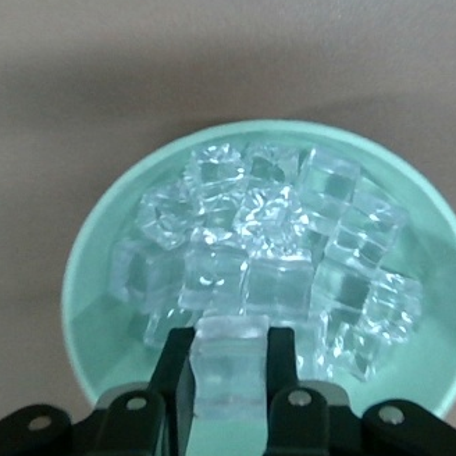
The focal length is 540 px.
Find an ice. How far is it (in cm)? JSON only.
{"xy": [227, 357], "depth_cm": 14.4}
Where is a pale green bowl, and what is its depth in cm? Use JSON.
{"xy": [427, 369], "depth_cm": 18.6}
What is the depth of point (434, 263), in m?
0.186
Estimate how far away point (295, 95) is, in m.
0.207
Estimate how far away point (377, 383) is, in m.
0.199
